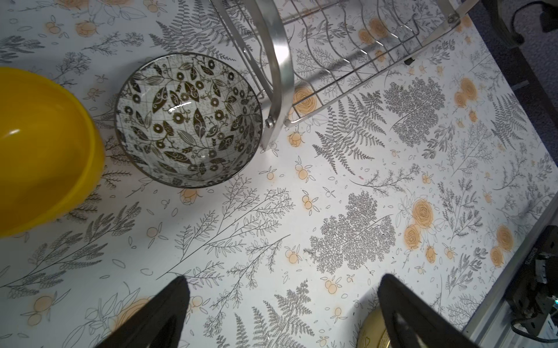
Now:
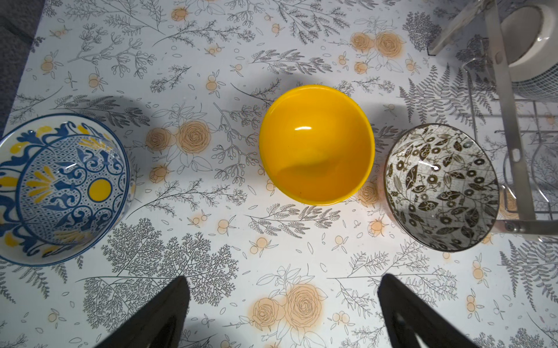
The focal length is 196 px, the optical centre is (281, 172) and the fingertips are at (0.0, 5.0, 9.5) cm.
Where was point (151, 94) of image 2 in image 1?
out of view
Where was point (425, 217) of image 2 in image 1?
[227, 155]
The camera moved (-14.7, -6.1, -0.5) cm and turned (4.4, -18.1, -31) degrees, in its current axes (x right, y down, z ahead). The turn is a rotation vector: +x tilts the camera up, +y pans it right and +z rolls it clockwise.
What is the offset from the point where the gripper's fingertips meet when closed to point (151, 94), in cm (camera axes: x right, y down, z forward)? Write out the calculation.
In image 1: out of view, so can't triangulate
Depth ≈ 24.2 cm
Right of the camera ≈ -16.1 cm
Down from the camera ≈ -9.1 cm
From the fingertips = (right, down, depth) - fingertips = (-16.1, -9.1, 24.2) - (0.0, 5.0, 9.5) = (-16.1, -14.1, 14.7) cm
Between the fingers? no
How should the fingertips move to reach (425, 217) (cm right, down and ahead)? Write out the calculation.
In image 1: (227, 155)
Lens distortion: small
With the camera's turn undone = (227, 155) rotated by (-4.4, 18.1, 31) degrees = (299, 161)
Parallax in x = 299 - 425 = -126 px
Pixels from centre = 299 - 281 = 18 px
Depth = (focal length × move right - pixels from centre × move ahead) / parallax = (196 × (-14.7) - 18 × (-0.5)) / (-126) = (-2881.2 - (-9)) / (-126) = -2872.2 / (-126) = 22.8 cm
Right of the camera ≈ 16.7 cm
Down from the camera ≈ 4.9 cm
From the fingertips = (right, down, depth) - fingertips = (16.7, 4.9, 22.8) - (0.0, 5.0, 9.5) = (16.7, -0.1, 13.3) cm
Between the fingers? no
